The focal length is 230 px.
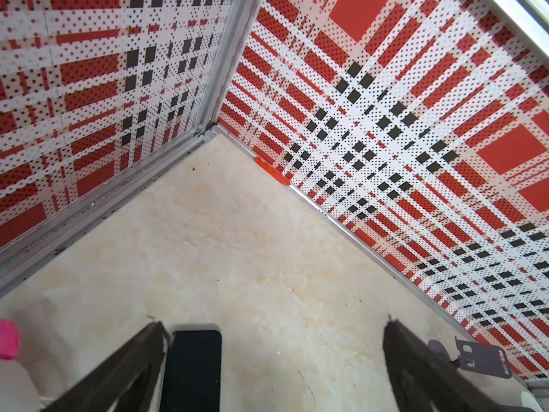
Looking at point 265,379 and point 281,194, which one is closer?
point 265,379

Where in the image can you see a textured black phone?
[194,367]

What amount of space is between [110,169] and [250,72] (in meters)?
0.33

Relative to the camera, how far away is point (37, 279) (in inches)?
10.69

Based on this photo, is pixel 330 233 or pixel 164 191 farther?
pixel 330 233

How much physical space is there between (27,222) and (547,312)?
1.08 m

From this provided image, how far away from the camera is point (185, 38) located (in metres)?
0.36

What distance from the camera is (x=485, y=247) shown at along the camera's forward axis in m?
0.55

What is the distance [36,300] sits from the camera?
10.31 inches

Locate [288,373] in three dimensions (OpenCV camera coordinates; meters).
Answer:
(0.022, 0.242, 0.360)

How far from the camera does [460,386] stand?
0.207 feet

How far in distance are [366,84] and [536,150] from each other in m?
0.31

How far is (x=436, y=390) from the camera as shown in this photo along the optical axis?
6.6 centimetres

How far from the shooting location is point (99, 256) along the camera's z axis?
1.029 feet

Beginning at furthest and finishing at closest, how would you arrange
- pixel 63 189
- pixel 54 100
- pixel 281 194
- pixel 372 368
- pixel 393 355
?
1. pixel 281 194
2. pixel 372 368
3. pixel 63 189
4. pixel 54 100
5. pixel 393 355

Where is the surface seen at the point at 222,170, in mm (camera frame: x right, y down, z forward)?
(-114, -73, 505)

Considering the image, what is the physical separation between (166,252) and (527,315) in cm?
89.5

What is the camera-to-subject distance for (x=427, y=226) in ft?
1.90
